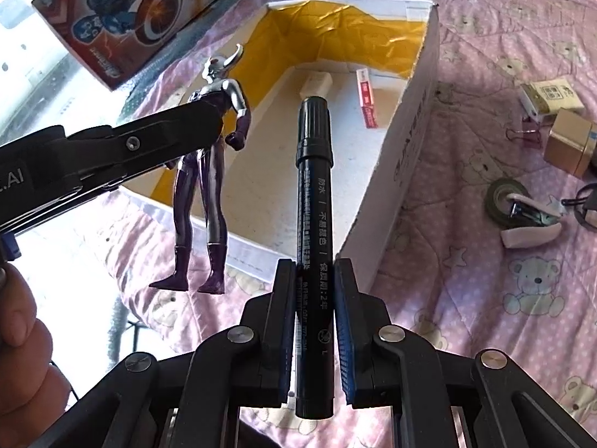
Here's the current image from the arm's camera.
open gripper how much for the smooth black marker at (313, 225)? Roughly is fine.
about 13 millimetres
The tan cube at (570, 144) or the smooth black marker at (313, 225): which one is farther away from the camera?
the tan cube
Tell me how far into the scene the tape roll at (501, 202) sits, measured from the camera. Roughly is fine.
about 282 millimetres
